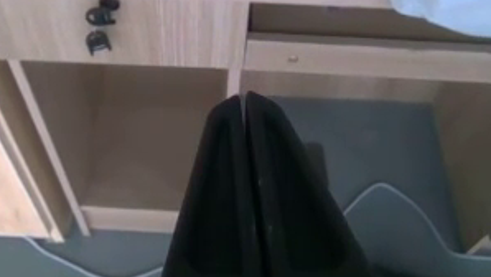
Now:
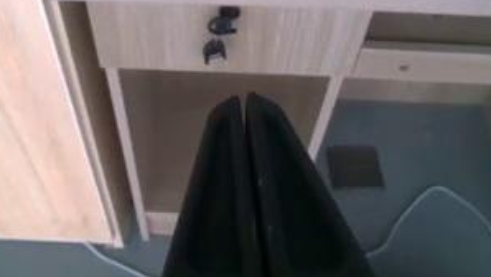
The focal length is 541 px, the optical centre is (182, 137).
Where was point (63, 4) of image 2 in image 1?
out of view
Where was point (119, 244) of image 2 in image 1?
[59, 239]
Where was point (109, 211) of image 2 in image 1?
[40, 205]
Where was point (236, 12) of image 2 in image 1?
[116, 3]
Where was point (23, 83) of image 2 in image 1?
out of view
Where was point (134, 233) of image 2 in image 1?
[74, 227]
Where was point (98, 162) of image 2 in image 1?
[14, 154]
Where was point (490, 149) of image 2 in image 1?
[436, 147]
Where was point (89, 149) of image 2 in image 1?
[3, 141]
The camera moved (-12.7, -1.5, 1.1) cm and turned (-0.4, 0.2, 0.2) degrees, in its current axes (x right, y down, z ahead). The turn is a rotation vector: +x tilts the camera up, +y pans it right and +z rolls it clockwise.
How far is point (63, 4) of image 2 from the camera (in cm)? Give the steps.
Match in image 1: out of view, so can't triangulate
Estimated depth: about 54.9 cm
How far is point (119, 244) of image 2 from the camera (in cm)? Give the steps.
Match in image 1: (59, 239)
Lens distortion: small
Without the rotation = (59, 239) rotated by (0.4, -0.2, -0.2) degrees = (58, 236)
Parallax in x = 58 - 119 = -61 px
Pixels from centre = 58 - 182 = -124 px
Depth = (focal length * move right - pixels from centre * move ahead) / parallax = (541 * (-12.7) - (-124) * 1.1) / (-61) = (-6870.7 - (-136.4)) / (-61) = -6734.3 / (-61) = 110.4 cm
